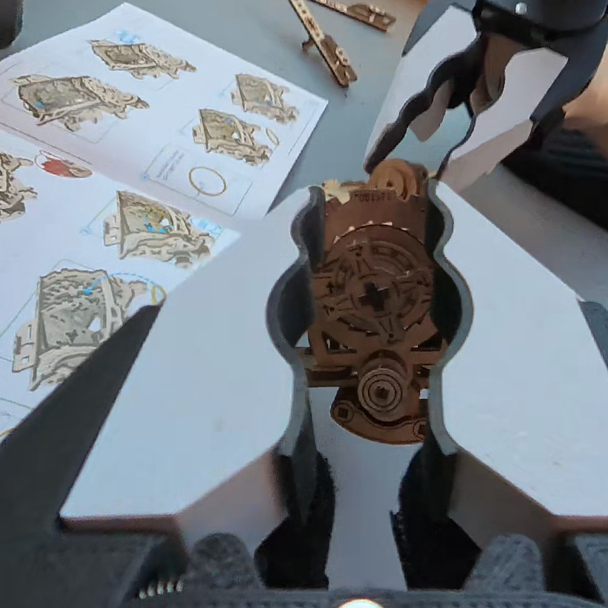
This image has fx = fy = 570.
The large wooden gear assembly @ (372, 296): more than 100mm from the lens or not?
yes
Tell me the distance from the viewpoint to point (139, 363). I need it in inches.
3.5in
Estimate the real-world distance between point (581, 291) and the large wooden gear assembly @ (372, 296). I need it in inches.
9.4in
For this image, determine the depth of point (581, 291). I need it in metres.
0.336m
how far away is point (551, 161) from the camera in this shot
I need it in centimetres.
38.8cm
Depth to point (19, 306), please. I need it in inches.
8.1in
